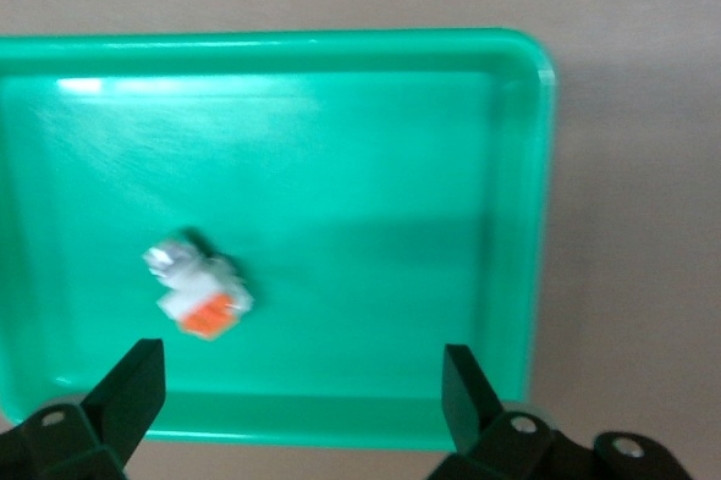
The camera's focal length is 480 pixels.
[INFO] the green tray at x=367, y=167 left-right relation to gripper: Right
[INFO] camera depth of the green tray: 28.2 cm
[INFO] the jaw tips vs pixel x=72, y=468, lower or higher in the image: Higher
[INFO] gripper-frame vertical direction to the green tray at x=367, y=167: Up
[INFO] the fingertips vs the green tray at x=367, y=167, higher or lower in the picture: Lower
